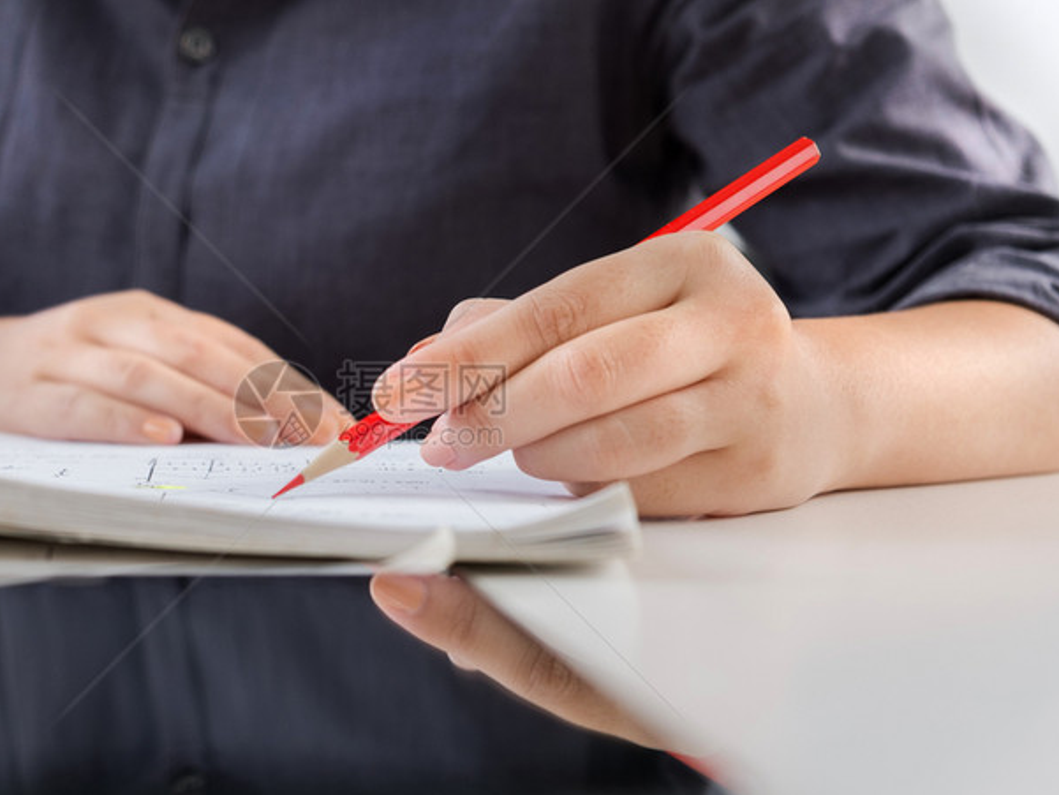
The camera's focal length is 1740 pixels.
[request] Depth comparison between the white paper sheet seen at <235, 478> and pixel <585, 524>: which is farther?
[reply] the white paper sheet seen at <235, 478>
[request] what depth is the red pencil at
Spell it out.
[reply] four hundred fifty-four millimetres
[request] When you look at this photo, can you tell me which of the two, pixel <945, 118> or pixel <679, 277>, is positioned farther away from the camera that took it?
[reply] pixel <945, 118>
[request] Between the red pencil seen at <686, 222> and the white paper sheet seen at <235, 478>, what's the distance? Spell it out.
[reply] one hundred thirty-five millimetres
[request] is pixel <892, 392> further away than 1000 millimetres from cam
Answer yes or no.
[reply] no
